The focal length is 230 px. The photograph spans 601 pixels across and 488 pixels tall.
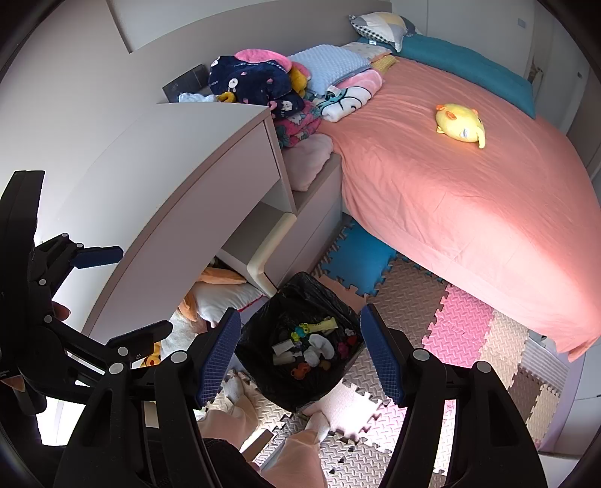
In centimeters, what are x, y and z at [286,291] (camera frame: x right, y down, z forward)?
(-4.6, 12.7, 74.9)

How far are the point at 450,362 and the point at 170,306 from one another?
0.963 m

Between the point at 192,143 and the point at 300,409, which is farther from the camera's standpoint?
the point at 300,409

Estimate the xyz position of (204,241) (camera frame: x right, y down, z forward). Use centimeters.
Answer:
(-16.5, -1.8, 37.4)

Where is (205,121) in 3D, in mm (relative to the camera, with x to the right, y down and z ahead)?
(-177, -244, 353)

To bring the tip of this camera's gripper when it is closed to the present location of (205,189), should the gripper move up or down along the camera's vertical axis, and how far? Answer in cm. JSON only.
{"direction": "up", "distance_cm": 13.2}

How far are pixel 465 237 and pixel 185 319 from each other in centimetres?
99.7

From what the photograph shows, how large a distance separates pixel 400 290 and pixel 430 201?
41.2 centimetres

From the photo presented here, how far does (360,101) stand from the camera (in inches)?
28.11

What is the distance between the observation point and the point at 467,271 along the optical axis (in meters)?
0.688

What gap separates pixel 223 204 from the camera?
0.374 meters

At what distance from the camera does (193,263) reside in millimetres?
372

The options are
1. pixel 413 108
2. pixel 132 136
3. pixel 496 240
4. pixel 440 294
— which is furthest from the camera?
pixel 440 294

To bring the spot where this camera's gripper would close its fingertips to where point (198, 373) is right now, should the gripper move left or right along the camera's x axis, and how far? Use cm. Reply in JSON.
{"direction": "left", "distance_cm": 3.8}

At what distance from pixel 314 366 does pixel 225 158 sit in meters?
0.725

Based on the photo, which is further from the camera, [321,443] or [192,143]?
[321,443]

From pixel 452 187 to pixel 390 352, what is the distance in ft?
2.201

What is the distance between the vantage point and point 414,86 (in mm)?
821

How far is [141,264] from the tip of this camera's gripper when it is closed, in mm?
268

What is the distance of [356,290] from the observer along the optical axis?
3.032 ft

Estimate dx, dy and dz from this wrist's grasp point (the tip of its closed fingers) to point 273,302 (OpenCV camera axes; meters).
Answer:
(-0.089, 0.131, 0.619)

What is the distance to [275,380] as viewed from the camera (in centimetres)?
68.9

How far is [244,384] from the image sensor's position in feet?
2.578

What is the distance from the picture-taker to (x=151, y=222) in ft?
0.855

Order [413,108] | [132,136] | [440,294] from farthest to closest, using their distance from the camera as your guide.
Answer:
[440,294], [413,108], [132,136]

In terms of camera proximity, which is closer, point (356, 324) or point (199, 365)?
point (199, 365)

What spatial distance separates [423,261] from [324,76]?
0.802 m
